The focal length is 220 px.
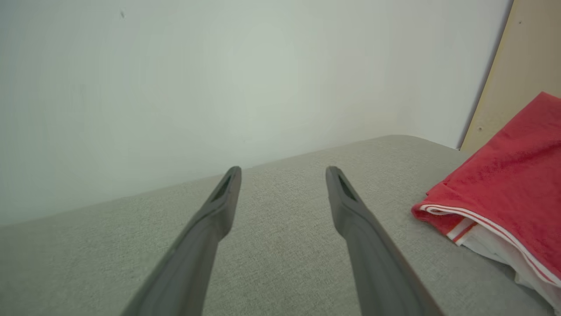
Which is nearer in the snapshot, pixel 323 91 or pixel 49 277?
pixel 49 277

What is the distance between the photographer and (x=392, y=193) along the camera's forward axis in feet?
0.978

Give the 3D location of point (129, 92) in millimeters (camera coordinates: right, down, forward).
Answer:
(-256, -102, 366)

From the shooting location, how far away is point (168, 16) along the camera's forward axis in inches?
14.02

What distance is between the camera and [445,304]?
0.156 meters

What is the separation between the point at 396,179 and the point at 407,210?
0.289ft

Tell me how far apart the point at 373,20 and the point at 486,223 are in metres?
0.562

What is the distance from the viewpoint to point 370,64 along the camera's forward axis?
60.4cm

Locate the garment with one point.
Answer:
(503, 184)

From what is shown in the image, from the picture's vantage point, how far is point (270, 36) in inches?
17.66

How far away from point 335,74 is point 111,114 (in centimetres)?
50.0

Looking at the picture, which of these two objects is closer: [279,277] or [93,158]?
[279,277]

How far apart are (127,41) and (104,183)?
0.842ft

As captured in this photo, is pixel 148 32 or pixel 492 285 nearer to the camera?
pixel 492 285

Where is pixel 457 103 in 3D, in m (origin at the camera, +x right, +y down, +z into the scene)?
(0.782, -0.210, 0.902)

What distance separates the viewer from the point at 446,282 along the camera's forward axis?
173mm

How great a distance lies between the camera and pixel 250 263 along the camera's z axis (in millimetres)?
180

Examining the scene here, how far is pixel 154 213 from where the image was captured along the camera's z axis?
0.236 meters
